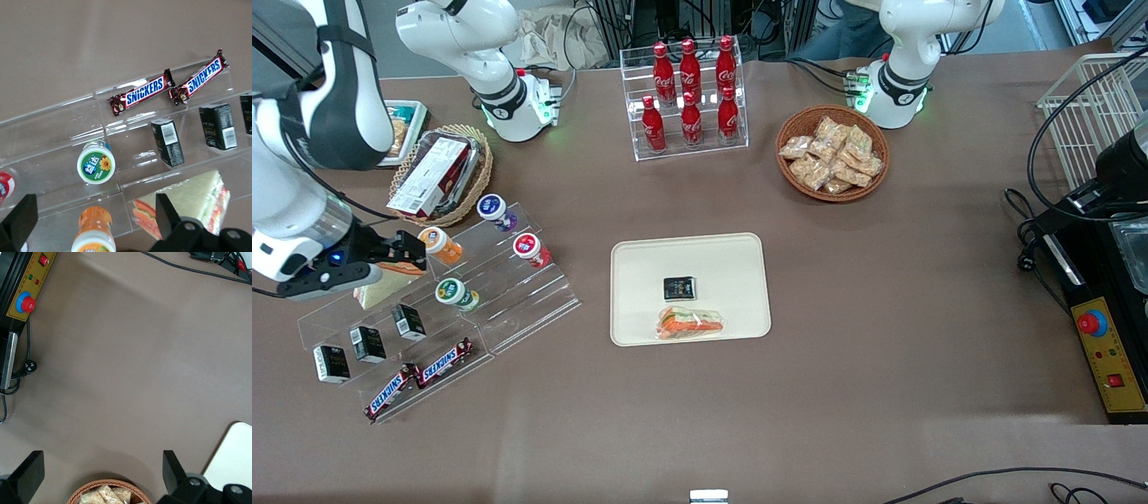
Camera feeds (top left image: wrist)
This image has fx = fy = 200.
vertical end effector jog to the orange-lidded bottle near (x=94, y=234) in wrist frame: 0.089 metres down
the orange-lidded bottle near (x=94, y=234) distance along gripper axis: 0.079 metres
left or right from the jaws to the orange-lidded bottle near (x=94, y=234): left
